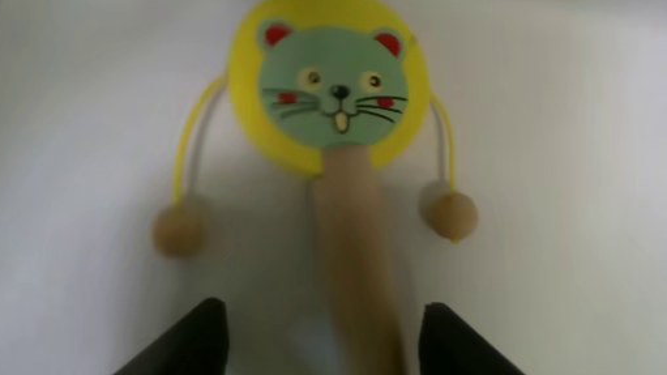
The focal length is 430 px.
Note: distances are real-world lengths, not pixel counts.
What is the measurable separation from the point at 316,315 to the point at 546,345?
63 millimetres

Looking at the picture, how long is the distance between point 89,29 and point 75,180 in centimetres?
3.9

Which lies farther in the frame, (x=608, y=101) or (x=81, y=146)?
(x=608, y=101)

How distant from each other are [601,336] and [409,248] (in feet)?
0.198

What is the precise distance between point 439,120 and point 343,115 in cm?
2.8

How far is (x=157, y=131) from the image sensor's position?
10.6cm

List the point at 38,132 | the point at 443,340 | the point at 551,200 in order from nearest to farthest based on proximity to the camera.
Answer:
the point at 443,340
the point at 38,132
the point at 551,200

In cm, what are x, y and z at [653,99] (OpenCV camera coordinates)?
(9.7, -2.6, 13.0)

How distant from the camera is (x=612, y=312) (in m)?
0.121

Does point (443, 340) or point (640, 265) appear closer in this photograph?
point (443, 340)

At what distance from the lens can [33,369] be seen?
3.77 inches

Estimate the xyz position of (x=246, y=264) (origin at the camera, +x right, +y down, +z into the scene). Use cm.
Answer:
(-2.2, 1.9, 10.6)

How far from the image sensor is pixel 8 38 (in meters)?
0.102

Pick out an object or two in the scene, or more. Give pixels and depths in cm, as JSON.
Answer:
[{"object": "wooden handle", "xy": [355, 261], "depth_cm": 10.4}, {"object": "drum rattle", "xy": [334, 84], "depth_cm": 11.0}]

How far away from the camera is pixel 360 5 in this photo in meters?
0.115

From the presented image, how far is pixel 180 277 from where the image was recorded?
0.103 metres

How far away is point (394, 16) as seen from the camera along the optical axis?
0.382ft

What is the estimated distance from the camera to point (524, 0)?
126mm
